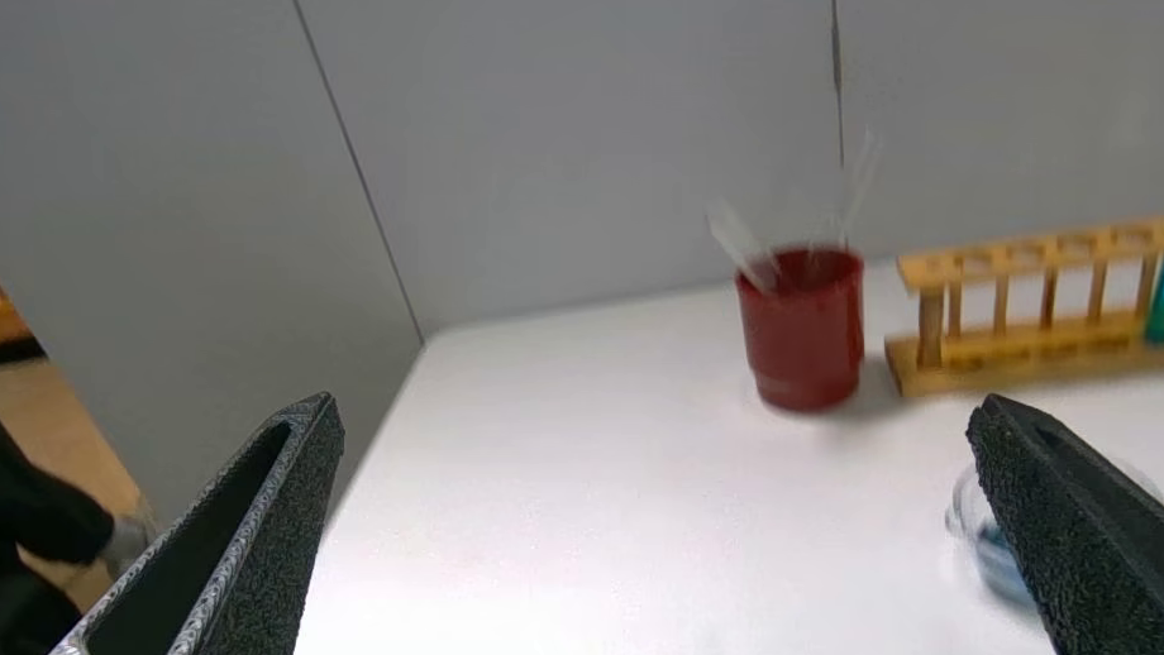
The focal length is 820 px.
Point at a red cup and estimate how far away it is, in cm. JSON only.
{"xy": [800, 319], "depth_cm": 50.6}
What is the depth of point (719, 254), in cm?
72.9
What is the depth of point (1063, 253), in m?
0.468
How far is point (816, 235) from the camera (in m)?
0.707
